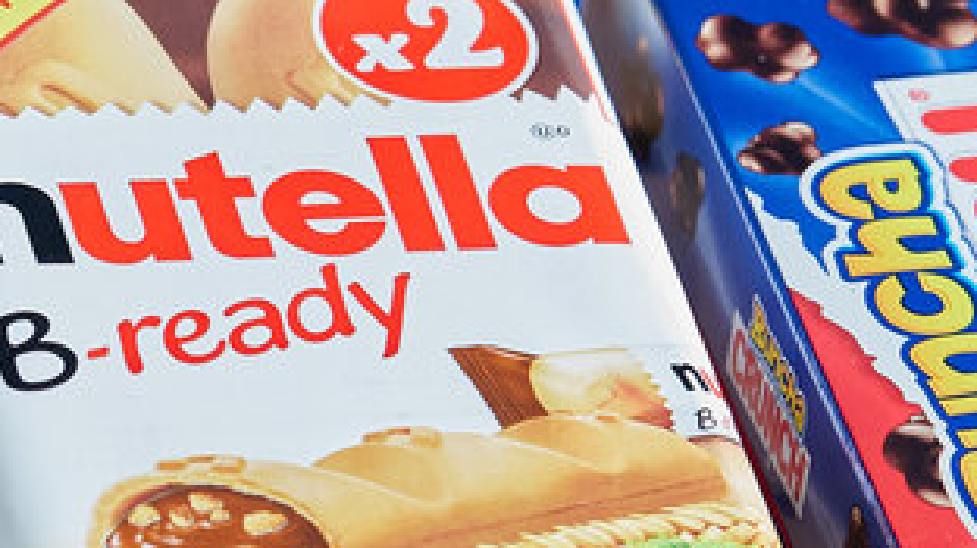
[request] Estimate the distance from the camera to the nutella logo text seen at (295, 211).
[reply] About 42.3 cm
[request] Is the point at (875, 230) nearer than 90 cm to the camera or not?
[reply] Yes
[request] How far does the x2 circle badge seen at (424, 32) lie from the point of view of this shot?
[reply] About 43.9 cm
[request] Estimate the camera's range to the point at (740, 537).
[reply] About 41.0 cm
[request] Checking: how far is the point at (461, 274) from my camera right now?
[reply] About 42.1 cm
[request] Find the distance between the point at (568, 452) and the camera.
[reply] About 41.1 cm
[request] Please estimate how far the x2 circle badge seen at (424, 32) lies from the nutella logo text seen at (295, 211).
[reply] About 2.8 cm
